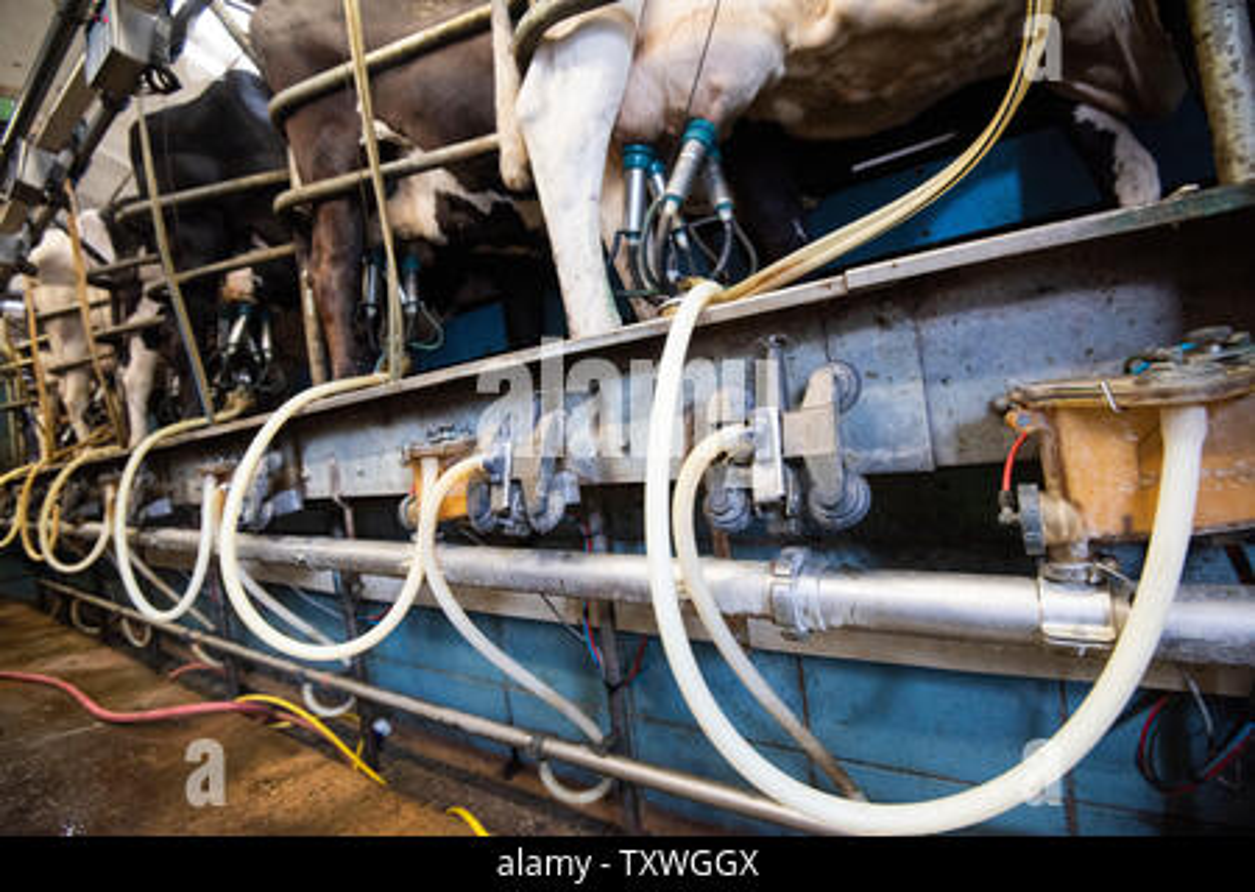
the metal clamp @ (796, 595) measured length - 11.3 cm.
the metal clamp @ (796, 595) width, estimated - 6.0 cm.
